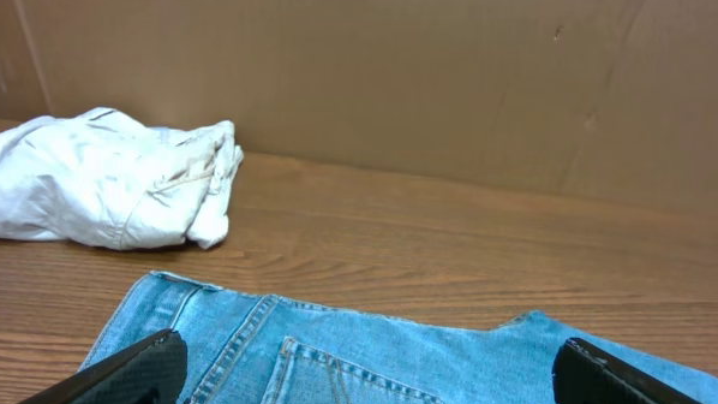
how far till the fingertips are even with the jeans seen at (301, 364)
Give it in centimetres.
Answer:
12.7
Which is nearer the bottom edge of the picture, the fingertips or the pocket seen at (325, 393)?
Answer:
the pocket seen at (325, 393)
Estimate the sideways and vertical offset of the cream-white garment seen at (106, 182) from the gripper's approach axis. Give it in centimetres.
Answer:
left: 25.1, down: 6.0
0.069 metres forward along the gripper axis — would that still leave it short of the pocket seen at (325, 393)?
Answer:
yep
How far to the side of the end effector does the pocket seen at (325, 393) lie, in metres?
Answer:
left: 0.032
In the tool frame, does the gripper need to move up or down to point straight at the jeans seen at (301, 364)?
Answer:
down
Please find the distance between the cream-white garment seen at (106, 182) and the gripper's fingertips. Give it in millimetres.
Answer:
371
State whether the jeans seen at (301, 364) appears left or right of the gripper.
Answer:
left
